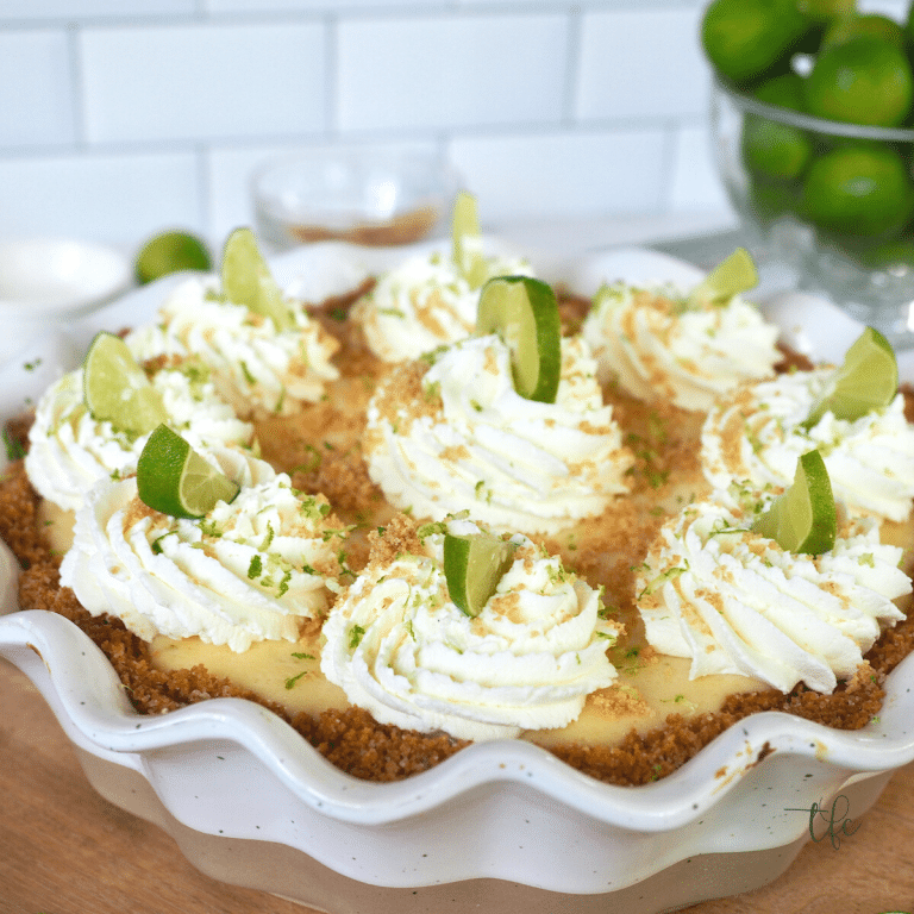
need width of the whipped cream swirl at [464, 651]
Reply in plain English.
Width-wise, the whipped cream swirl at [464, 651] comes in at 59 mm.
For my depth test, please say which of the glass bowl at [354, 195] and the whipped cream swirl at [464, 651] is the farther object. Reply in plain English.
Out of the glass bowl at [354, 195] and the whipped cream swirl at [464, 651], the one further from the camera is the glass bowl.
Report the depth value at the whole lime at [775, 135]. Reply in plain English.
The distance between the lens and the whole lime at [775, 135] is 648 mm.
What is the true length of the glass bowl at [354, 195], not its size in pixels? Reply in plain English.
Judging from the image, the glass bowl at [354, 195] is about 97 mm long.
